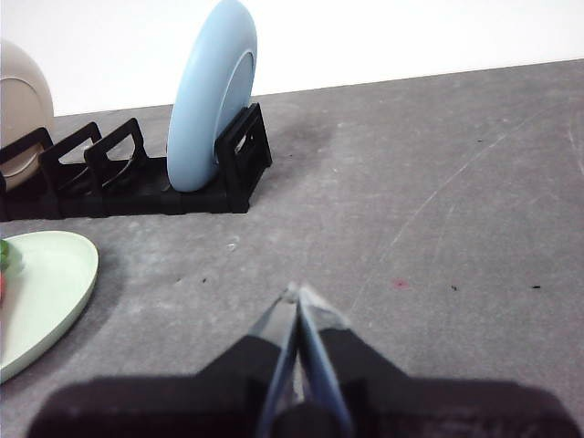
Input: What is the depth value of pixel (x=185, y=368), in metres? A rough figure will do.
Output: Maybe 0.27 metres.
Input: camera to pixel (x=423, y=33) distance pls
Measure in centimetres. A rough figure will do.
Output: Approximately 69 centimetres.
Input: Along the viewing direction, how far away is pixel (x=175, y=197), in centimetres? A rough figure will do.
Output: Estimated at 43 centimetres.
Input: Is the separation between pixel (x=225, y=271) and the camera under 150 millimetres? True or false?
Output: False.
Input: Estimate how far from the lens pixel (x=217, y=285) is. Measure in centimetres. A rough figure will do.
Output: 33 centimetres.
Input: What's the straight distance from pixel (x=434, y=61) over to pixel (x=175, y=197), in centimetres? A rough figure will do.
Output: 52 centimetres or so.
